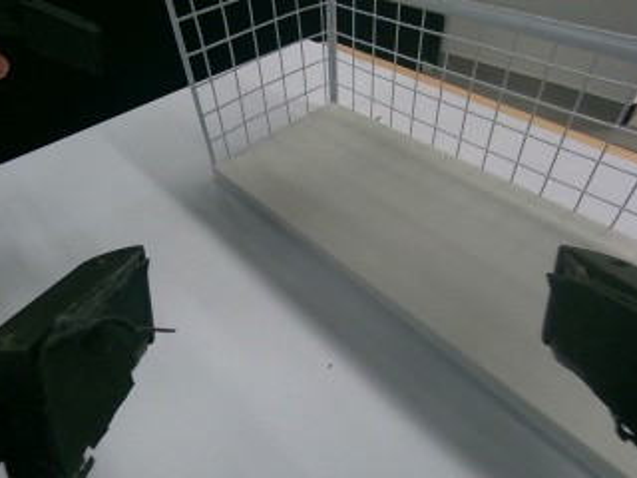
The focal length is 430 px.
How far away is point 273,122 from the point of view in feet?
1.507

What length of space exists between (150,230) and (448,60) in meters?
1.848

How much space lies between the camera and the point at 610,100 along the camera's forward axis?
1.548 m

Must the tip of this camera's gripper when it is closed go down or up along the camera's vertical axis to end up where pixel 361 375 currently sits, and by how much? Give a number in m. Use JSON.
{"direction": "down", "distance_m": 0.075}

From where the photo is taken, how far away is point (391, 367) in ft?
0.857

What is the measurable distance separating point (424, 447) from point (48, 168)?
0.431 metres

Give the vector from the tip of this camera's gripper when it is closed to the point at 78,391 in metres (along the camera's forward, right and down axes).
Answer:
(-0.051, -0.041, 0.016)

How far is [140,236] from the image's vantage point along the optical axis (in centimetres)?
35.6

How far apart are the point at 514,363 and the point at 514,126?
0.262m

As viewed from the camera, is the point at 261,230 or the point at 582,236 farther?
the point at 261,230

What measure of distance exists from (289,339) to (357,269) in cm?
6.5

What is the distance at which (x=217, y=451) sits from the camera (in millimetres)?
235

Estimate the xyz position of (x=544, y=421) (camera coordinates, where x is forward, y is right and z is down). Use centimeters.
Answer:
(22.2, 11.5, 9.3)

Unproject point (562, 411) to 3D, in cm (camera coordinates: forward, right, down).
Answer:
(22.2, 12.4, 8.8)

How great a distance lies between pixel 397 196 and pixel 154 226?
8.01 inches

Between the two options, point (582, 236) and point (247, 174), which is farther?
point (247, 174)

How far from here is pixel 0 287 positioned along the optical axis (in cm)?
32.6

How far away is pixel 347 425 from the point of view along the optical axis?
240 mm

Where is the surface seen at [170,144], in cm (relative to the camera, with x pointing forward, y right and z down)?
(45.0, -15.6, -9.9)

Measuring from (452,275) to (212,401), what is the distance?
17.1 centimetres

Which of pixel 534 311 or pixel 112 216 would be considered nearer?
pixel 534 311

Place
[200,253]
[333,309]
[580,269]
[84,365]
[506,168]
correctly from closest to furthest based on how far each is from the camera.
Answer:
1. [84,365]
2. [580,269]
3. [333,309]
4. [200,253]
5. [506,168]

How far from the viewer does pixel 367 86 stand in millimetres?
498

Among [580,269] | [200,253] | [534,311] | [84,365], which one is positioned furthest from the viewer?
[200,253]

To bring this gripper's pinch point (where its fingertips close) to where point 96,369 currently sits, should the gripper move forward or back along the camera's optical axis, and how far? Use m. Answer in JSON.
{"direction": "back", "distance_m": 0.047}

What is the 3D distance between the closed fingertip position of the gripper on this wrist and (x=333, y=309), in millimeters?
185

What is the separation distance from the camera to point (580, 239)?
0.299 meters
